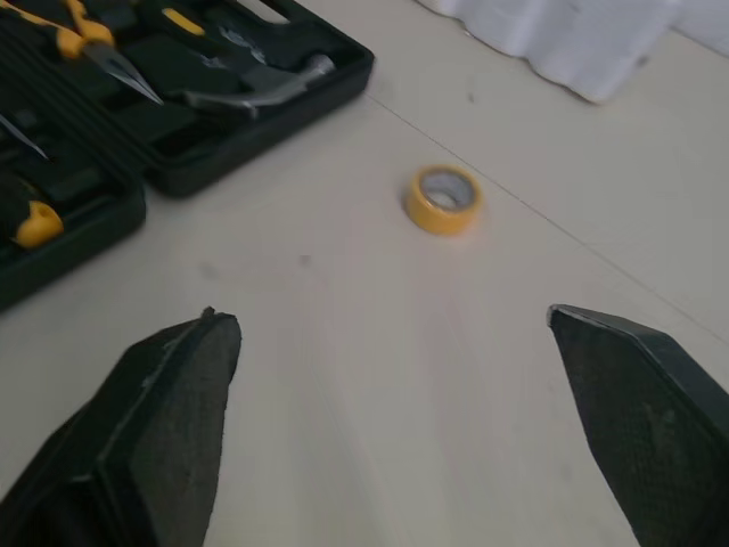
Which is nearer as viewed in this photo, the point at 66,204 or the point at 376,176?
the point at 66,204

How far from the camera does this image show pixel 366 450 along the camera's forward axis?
204 millimetres

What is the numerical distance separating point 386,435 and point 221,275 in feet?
0.396

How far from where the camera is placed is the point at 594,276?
0.293 m

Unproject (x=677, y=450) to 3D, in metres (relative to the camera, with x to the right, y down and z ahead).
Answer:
(0.044, 0.025, 0.062)

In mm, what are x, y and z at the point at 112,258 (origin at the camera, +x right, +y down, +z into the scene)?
(-134, -8, 238)

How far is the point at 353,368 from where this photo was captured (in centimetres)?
22.5

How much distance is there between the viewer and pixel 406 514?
0.192 m

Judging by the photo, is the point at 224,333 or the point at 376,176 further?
the point at 376,176

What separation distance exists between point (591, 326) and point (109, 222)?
229 millimetres

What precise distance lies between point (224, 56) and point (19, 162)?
144 millimetres

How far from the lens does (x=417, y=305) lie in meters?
0.253

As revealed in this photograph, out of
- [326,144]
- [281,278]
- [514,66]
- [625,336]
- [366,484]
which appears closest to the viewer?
[625,336]

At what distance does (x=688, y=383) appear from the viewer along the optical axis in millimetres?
63

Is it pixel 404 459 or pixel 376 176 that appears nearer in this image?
pixel 404 459

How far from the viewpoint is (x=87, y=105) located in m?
0.259

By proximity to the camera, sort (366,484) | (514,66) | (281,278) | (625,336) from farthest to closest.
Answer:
(514,66) → (281,278) → (366,484) → (625,336)

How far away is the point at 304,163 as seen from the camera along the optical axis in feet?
0.995

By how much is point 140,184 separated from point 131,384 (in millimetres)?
205

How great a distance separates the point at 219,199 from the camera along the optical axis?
0.272m

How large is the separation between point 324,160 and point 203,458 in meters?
0.258

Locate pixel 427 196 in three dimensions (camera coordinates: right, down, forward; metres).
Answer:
(0.041, -0.050, 0.290)

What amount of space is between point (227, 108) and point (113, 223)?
10.4cm
